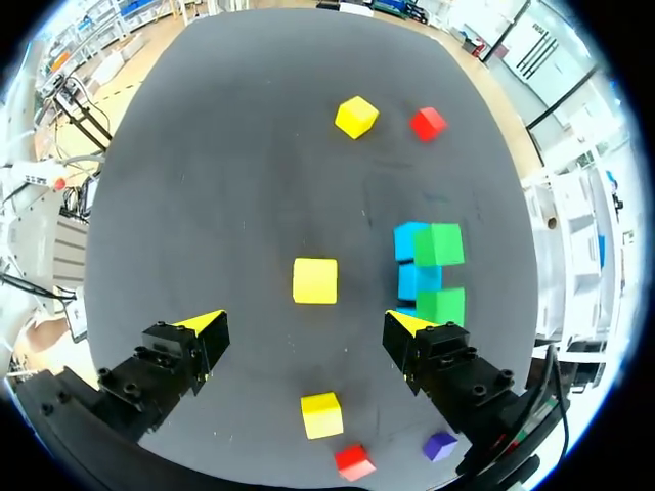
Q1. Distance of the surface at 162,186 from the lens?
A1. About 17.9 cm

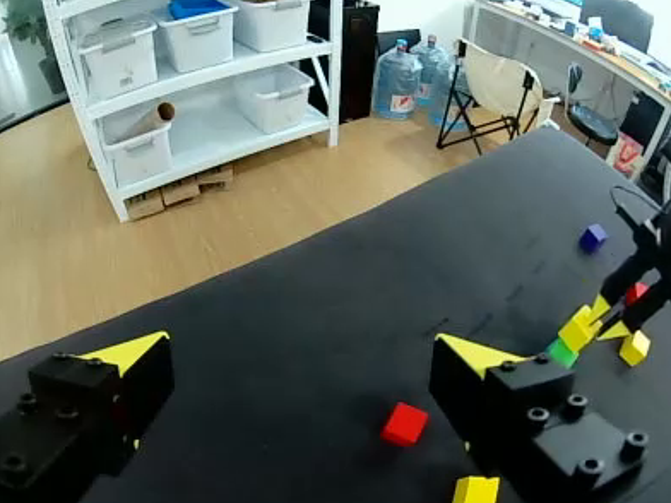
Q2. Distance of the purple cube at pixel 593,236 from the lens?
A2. About 44.9 cm

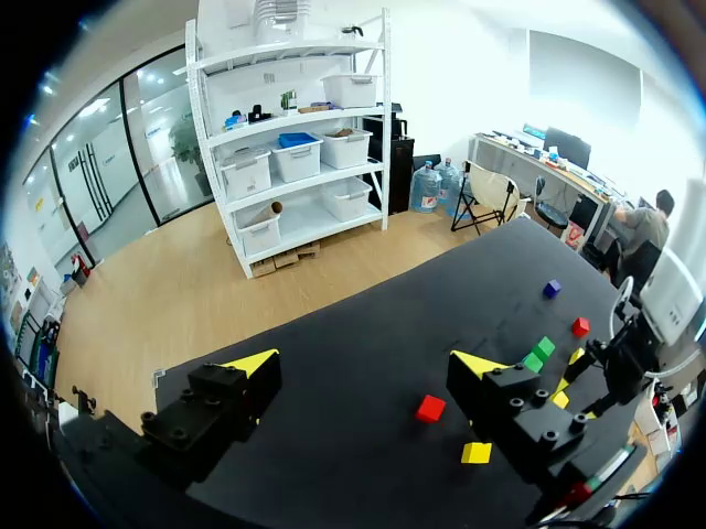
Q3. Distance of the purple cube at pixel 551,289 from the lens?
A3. About 40.9 cm

